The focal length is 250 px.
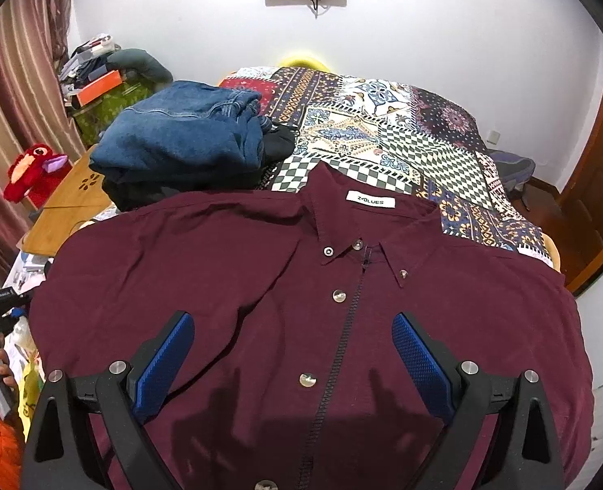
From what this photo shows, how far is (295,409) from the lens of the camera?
15.0 cm

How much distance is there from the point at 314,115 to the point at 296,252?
1.235 feet

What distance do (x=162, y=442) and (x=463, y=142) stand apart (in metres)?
0.766

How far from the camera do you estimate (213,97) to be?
1.117 feet

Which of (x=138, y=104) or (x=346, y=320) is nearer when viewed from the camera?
(x=346, y=320)

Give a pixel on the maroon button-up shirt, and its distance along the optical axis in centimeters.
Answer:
[299,323], 20.9 centimeters

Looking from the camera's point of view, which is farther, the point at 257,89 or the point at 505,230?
the point at 257,89

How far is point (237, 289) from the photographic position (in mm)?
215

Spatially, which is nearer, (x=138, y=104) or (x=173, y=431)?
(x=173, y=431)

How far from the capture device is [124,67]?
2.858ft

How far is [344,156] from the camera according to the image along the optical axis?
1.212ft

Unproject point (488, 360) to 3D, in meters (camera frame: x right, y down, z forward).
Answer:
(0.169, 0.102, 0.161)

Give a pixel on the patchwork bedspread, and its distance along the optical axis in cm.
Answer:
(381, 111), 52.0 cm

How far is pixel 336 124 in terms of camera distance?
1.622 ft

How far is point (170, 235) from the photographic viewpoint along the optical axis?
0.262m

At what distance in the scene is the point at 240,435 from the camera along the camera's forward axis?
12.4 cm

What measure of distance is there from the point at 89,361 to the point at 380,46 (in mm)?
1525

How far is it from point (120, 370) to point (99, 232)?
319 mm

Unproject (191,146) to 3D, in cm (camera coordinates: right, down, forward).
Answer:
(-12.2, -11.1, 24.9)
